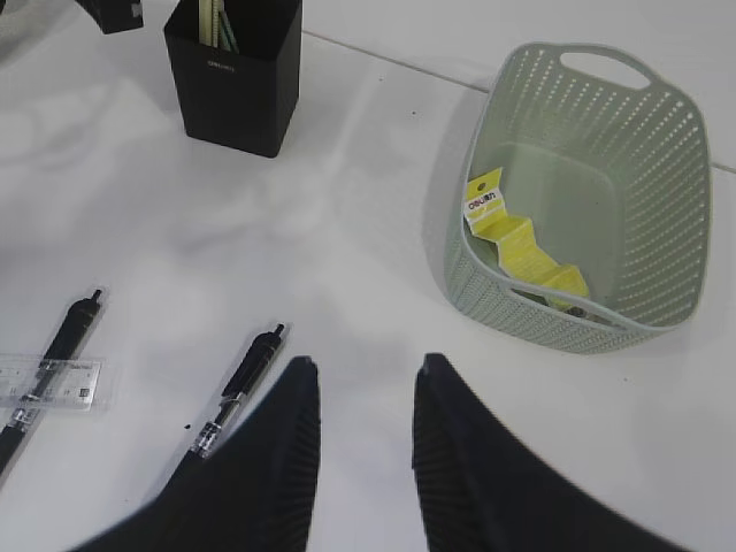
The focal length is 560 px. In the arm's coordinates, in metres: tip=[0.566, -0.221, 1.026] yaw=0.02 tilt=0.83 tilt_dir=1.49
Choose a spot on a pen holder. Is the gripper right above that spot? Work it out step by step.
Pen holder: pixel (238, 98)
Spot straight below the gripper: (314, 452)
Offset right in the image ≈ -0.059 m
Offset up in the image ≈ 0.231 m
Image right, in the arm's axes = (cos(yaw), sin(yaw)) = (cos(0.02), sin(0.02)) = (1.000, 0.020)
Image up, in the arm's axes = (-sin(yaw), cos(yaw)) = (-0.020, 1.000)
Move = offset right × image right + offset up × image up = -0.059 × (1.000, 0.020) + 0.231 × (-0.020, 1.000) = (-0.064, 0.230) m
Target = tip + move = (0.566, -0.221) + (-0.064, 0.230) = (0.502, 0.009) m
Distance to move = √((-0.064)² + 0.230²) = 0.239 m
Lined up (within 0.02 m)? 0.239 ≥ 0.02, so no
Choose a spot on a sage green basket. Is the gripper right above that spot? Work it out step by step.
Sage green basket: pixel (604, 160)
Spot straight below the gripper: (314, 452)
Offset right in the image ≈ 0.238 m
Offset up in the image ≈ 0.230 m
Image right, in the arm's axes = (cos(yaw), sin(yaw)) = (cos(0.02), sin(0.02)) = (1.000, 0.020)
Image up, in the arm's axes = (-sin(yaw), cos(yaw)) = (-0.020, 1.000)
Move = offset right × image right + offset up × image up = 0.238 × (1.000, 0.020) + 0.230 × (-0.020, 1.000) = (0.233, 0.235) m
Target = tip + move = (0.566, -0.221) + (0.233, 0.235) = (0.799, 0.014) m
Distance to move = √(0.233² + 0.235²) = 0.331 m
Lined up (within 0.02 m)? 0.331 ≥ 0.02, so no
